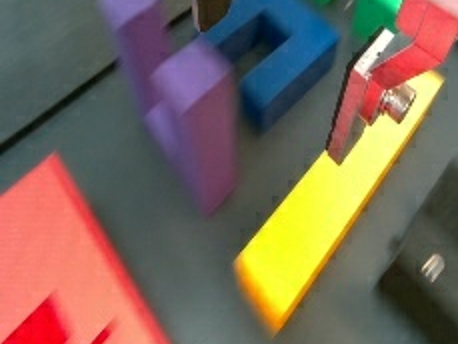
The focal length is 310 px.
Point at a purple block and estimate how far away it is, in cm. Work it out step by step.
Location: (133, 11)
Edges: (118, 53), (165, 36)
Apparent size = √((165 - 118)² + (53 - 36)²) = 50 px
True size ≈ 3.3 cm
Depth = focal length × true size / apparent size = 310 × 3.3 / 50 = 20.5 cm
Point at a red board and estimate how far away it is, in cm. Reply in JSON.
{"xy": [73, 317], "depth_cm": 15.8}
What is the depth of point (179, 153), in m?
0.212
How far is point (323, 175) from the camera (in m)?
0.218
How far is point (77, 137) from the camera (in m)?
0.276
